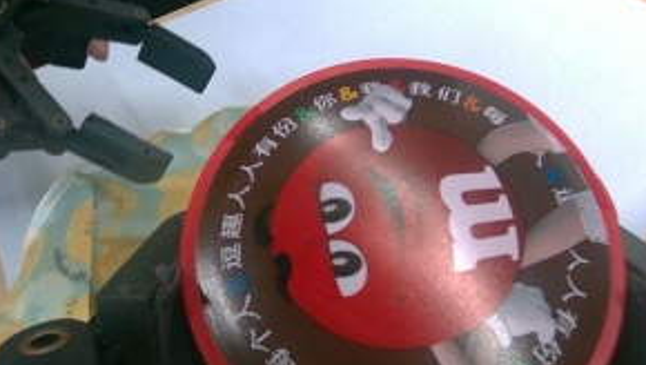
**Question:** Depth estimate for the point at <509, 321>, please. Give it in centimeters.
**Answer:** 7cm

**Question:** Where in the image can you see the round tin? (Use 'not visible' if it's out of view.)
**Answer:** <402, 261>

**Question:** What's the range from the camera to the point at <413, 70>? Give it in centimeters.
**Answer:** 9cm

